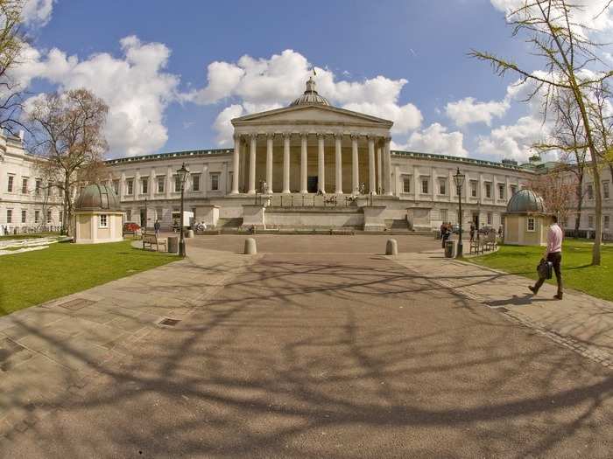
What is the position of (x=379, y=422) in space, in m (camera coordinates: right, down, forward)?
(0.71, 1.87, 2.91)

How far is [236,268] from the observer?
1151cm

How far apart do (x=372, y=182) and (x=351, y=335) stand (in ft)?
146

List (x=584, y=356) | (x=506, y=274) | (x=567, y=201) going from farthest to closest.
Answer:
(x=567, y=201)
(x=506, y=274)
(x=584, y=356)

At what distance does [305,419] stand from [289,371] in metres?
0.96

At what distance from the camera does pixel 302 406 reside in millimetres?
3156

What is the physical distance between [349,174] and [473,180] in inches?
1142

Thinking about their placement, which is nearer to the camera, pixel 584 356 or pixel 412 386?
pixel 412 386

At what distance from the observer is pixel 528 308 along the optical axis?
6711 mm

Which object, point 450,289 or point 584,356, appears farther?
point 450,289

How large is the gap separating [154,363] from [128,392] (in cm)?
69

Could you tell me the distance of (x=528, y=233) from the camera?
2259 cm

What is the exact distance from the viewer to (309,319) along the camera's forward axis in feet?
19.1

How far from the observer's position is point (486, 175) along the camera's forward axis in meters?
65.0

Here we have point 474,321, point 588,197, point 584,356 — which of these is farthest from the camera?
point 588,197

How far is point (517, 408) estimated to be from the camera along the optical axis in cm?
315

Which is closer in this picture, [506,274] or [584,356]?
[584,356]

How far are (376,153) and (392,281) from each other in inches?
1847

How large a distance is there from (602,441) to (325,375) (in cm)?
264

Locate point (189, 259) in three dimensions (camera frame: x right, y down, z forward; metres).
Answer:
(-5.45, 1.39, 14.02)

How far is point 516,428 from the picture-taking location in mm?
2848

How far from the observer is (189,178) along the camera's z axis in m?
60.4

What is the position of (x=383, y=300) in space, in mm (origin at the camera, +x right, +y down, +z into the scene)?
(1843, 1706, 7234)
